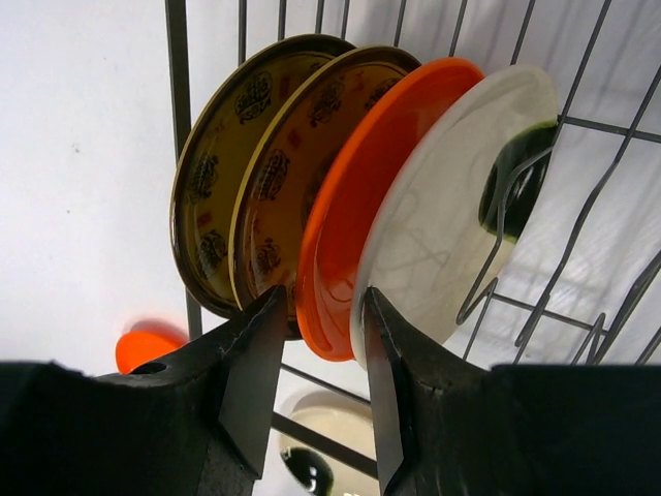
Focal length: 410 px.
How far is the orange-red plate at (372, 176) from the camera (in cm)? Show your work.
Physical span ≈ 12.1 cm
Edges: (305, 340), (434, 61)
Span in pixels = √((434 - 305)² + (340 - 61)²) = 307 px
Depth = focal length · physical span / span in pixels = 410 · 12.1 / 307 = 16.2 cm
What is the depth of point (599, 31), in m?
0.195
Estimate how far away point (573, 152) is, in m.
0.220
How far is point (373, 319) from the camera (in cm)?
11.4
